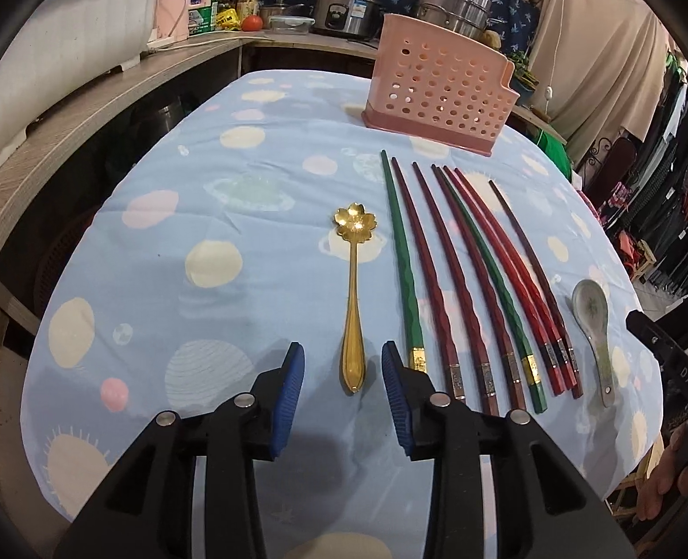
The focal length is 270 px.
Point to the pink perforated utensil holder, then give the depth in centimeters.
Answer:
(439, 92), 23.8 centimeters

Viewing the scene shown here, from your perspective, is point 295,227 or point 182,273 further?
point 295,227

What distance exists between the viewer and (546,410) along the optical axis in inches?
4.98

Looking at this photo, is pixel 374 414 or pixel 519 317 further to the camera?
pixel 519 317

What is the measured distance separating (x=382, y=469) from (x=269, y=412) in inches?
2.71

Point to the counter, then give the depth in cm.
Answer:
(174, 274), 13.7 cm

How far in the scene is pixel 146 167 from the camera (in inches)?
7.35

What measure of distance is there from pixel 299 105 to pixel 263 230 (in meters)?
0.230

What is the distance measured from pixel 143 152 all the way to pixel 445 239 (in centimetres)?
58.2

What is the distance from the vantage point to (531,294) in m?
0.180

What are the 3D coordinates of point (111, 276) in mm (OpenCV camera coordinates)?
(-148, -2, 126)

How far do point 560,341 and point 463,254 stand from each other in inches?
4.18

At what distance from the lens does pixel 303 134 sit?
0.246 meters

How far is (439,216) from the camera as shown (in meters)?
0.202

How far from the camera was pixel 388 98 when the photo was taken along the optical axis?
0.826 feet

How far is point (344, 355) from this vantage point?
131 millimetres

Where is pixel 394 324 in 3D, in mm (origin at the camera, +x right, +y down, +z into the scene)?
(28, 25, 147)

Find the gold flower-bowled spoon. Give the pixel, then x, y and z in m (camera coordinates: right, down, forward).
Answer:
[353,300], at (0.005, 0.012, 0.150)

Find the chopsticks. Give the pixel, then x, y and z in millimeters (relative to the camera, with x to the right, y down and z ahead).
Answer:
(463, 291), at (78, 8, 165)

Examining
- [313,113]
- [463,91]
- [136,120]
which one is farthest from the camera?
[136,120]

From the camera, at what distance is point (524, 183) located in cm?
29.0
